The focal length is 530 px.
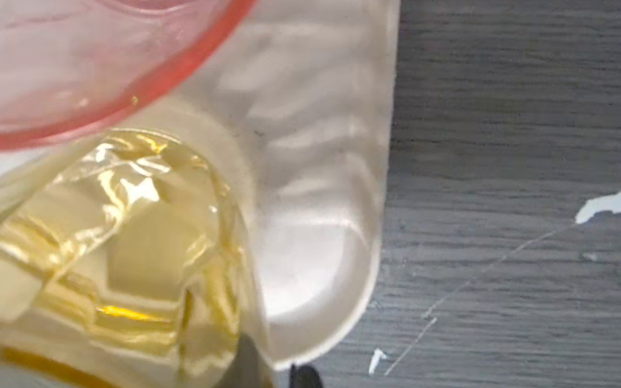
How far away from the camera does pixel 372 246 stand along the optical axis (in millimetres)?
162

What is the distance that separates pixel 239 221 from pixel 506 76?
88 millimetres

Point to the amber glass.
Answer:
(87, 267)

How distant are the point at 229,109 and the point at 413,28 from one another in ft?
0.19

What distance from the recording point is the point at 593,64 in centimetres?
15.1

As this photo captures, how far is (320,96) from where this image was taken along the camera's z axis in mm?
153

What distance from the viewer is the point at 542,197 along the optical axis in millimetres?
164

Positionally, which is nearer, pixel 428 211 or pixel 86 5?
pixel 86 5

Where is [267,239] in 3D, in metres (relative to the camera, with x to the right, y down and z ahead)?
(-0.013, 0.012, 0.167)

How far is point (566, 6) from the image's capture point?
0.478 ft

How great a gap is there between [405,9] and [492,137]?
44 mm

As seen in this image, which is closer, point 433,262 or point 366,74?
point 366,74

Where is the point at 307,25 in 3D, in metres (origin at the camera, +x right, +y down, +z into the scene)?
(-0.001, -0.045, 0.146)

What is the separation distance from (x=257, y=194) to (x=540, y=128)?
0.09 m

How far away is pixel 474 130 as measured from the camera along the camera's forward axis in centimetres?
15.8

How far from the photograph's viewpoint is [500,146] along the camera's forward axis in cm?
15.9

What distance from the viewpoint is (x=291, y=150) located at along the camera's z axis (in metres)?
0.16
